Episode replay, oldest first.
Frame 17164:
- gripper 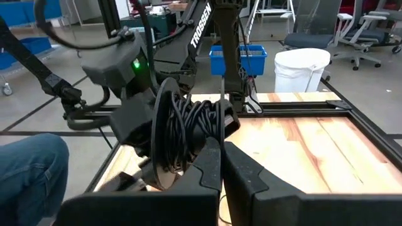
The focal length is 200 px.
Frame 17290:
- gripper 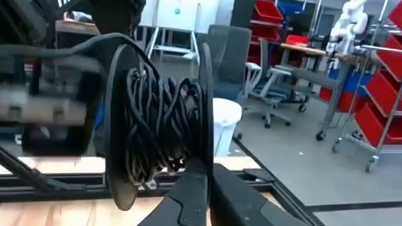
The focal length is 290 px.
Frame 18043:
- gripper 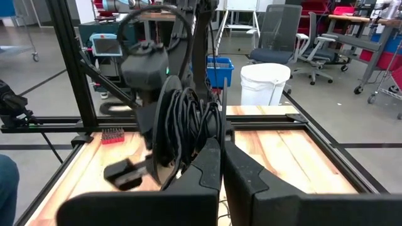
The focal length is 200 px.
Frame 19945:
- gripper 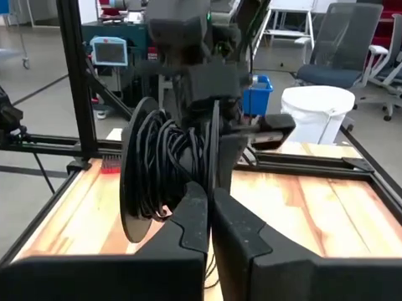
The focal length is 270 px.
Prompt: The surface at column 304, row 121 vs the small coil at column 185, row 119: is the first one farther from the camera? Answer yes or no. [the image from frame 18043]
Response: Yes.

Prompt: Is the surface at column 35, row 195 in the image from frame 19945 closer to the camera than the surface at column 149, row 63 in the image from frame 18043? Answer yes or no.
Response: No.

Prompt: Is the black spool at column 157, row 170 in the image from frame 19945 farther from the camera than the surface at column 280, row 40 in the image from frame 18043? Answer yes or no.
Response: No.

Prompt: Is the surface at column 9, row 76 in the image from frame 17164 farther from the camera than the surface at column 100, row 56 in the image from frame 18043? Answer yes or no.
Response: Yes.

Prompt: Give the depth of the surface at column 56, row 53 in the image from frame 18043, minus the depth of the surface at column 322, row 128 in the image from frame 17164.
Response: 11.8ft.

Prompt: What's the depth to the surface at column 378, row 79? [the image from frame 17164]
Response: 8.5ft.

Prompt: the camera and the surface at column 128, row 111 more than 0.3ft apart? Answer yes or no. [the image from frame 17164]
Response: Yes.

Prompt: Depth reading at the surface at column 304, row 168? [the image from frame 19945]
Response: 2.3ft.

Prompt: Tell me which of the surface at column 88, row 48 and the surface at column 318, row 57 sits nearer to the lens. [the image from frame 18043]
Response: The surface at column 88, row 48.

